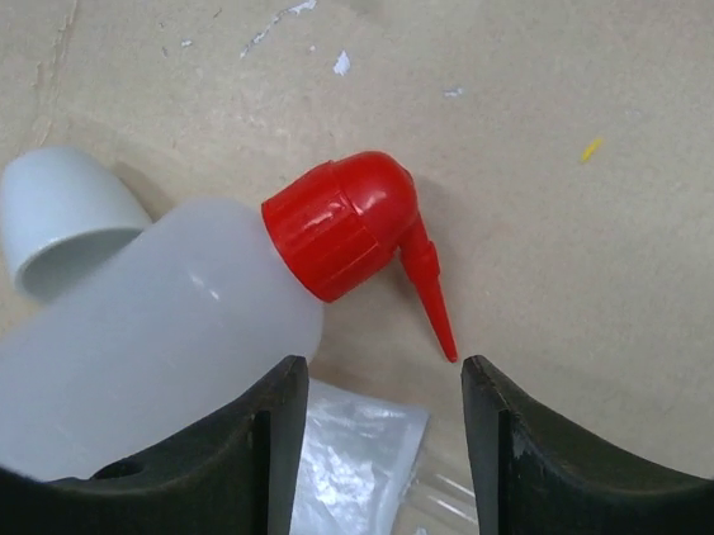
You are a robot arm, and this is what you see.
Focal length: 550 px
**Question:** Held up as a printed transparency and seen from its printed side, which side of the bottle at (150, 345) would the red nozzle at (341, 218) be on, left or right?
**Answer:** right

**Question:** Which way does the bottle at (150, 345) travel if it's shoved outward, away from the photo's middle, right or left?
**Answer:** left

